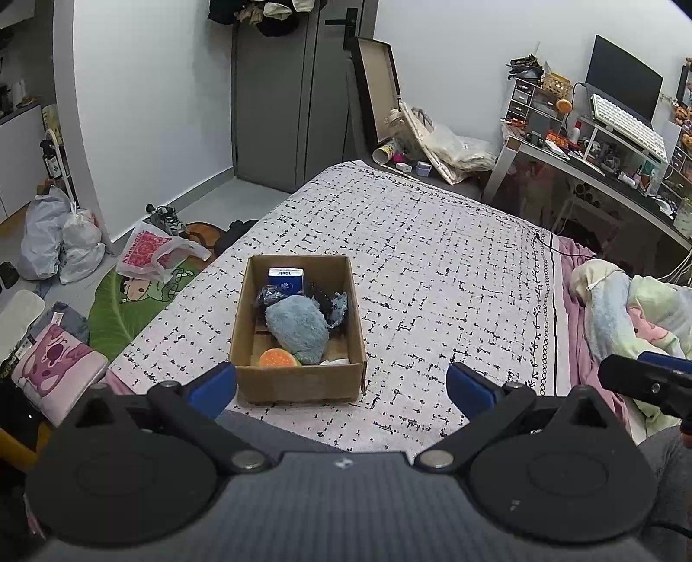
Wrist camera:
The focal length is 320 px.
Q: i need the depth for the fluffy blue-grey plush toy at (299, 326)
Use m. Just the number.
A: 0.414
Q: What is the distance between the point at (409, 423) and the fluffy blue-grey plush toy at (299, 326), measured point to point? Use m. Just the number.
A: 0.192
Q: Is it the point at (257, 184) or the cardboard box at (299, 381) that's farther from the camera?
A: point at (257, 184)
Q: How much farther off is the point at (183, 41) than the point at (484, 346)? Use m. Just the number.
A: 0.518
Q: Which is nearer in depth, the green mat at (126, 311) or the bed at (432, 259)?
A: bed
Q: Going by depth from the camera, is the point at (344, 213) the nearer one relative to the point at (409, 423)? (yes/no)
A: no
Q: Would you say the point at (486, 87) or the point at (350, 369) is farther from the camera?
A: point at (486, 87)
